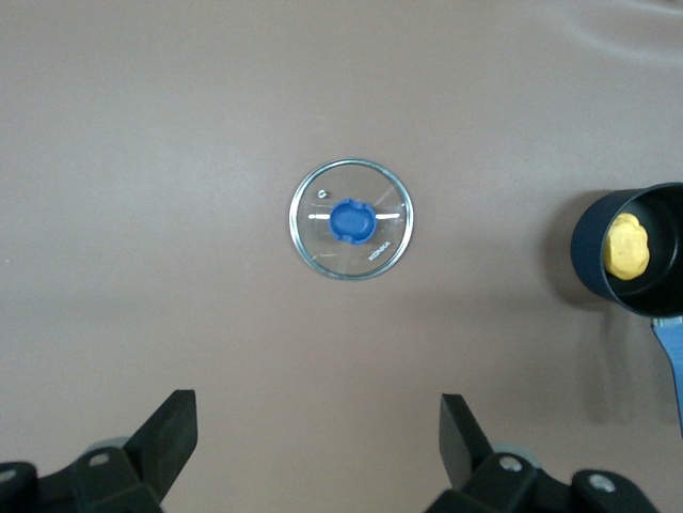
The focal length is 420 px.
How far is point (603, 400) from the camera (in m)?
0.619
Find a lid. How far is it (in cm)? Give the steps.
Location: (352, 207)
Edges: (289, 219), (412, 219)
Span in the image = 412 - 289 = 123 px
Physical span ≈ 17.4 cm
Depth = focal length * physical span / span in the image = 420 * 17.4 / 123 = 59.4 cm
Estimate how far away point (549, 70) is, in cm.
56.3
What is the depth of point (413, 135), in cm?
57.5
